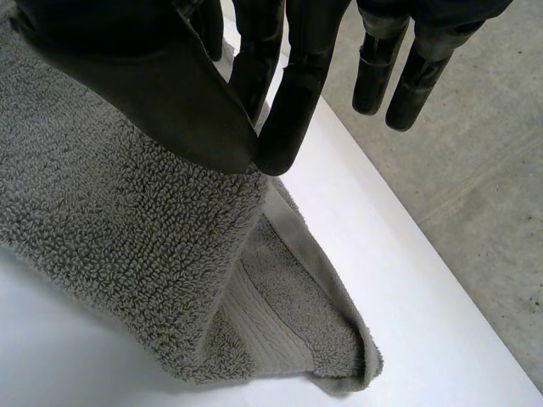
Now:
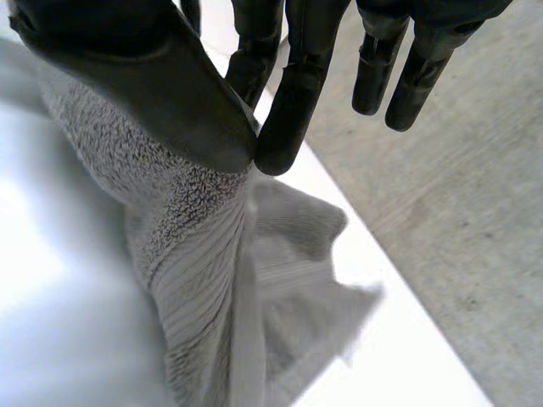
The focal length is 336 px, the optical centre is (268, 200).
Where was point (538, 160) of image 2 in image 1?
out of view
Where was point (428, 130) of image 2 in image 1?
[486, 114]
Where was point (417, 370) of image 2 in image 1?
[478, 378]
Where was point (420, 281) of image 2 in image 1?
[473, 278]
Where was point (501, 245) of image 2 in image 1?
out of view
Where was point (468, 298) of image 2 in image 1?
[531, 299]
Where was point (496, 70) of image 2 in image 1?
out of view
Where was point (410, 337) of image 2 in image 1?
[467, 340]
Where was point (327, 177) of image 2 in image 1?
[370, 165]
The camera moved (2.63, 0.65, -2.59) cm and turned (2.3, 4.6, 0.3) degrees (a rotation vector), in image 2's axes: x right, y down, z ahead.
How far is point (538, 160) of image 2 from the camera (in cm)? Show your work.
Match in image 1: out of view, so can't triangulate
Depth by eye: about 54.5 cm
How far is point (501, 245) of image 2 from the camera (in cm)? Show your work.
Match in image 1: out of view, so can't triangulate
Depth by eye: about 55.9 cm
